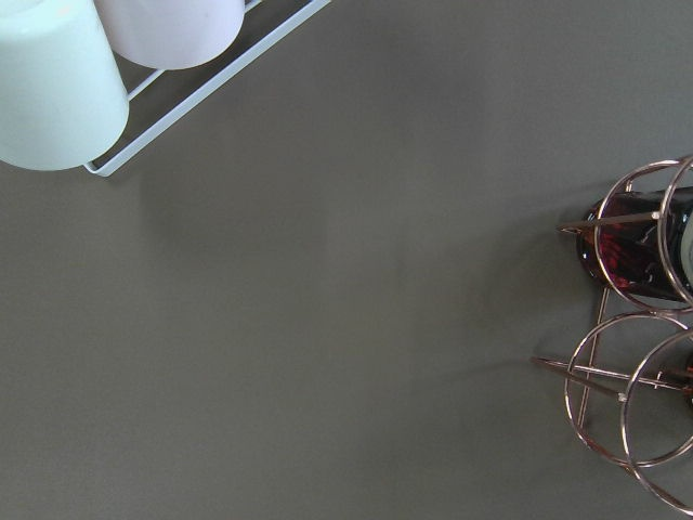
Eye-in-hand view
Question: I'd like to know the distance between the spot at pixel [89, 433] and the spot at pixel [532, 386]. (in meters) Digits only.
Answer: 0.300

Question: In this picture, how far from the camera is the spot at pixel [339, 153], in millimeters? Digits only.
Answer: 339

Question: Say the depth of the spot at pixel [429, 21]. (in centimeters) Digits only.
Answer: 34.0

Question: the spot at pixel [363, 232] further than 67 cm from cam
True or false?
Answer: False

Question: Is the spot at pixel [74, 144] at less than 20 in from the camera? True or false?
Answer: True

